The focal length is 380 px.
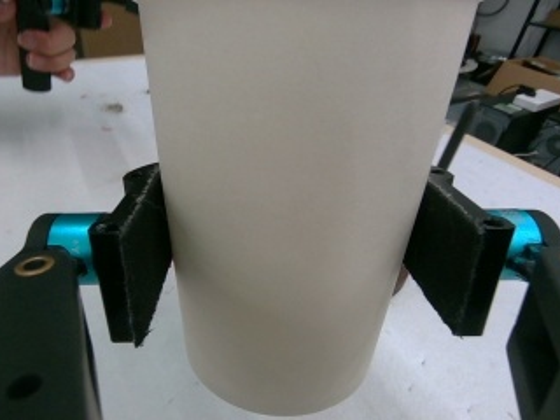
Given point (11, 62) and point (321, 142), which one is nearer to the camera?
point (321, 142)

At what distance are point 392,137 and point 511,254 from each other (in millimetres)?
37

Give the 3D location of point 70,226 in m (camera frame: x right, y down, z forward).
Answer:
(-0.046, 0.004, 0.080)

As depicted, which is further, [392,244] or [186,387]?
[186,387]

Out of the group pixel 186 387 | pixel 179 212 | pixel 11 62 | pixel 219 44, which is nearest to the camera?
pixel 219 44

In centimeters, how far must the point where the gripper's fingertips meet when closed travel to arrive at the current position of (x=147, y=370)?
12.4

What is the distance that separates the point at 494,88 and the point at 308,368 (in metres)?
2.796

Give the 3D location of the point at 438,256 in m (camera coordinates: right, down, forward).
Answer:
(0.036, 0.011, 0.089)

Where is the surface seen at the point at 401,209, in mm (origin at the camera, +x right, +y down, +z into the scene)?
(26, 0, 82)

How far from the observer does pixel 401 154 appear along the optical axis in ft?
0.240

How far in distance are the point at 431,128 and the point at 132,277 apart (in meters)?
0.066

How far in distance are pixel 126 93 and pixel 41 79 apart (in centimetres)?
13.7

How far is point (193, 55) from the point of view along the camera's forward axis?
63 millimetres

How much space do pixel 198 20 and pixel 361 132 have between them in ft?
0.106

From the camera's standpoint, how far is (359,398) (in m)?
0.192

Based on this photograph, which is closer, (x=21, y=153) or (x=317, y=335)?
(x=317, y=335)

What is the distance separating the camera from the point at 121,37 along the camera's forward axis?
1.759 m

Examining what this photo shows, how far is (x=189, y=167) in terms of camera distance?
7.5 centimetres

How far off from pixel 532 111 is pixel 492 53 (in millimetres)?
2032

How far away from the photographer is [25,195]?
0.281 meters

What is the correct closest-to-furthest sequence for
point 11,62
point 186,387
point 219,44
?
1. point 219,44
2. point 186,387
3. point 11,62

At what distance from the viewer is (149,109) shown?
43.3cm

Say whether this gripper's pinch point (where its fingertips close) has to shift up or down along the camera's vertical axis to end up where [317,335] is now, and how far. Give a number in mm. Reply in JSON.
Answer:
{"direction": "down", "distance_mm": 23}

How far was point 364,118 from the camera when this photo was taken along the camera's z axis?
0.065 m

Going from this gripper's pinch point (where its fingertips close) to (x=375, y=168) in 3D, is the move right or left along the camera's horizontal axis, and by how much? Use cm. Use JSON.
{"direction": "right", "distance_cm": 1.7}

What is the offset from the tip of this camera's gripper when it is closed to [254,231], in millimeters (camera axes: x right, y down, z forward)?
(-6, -2, -37)

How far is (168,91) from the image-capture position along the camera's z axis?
0.230 feet
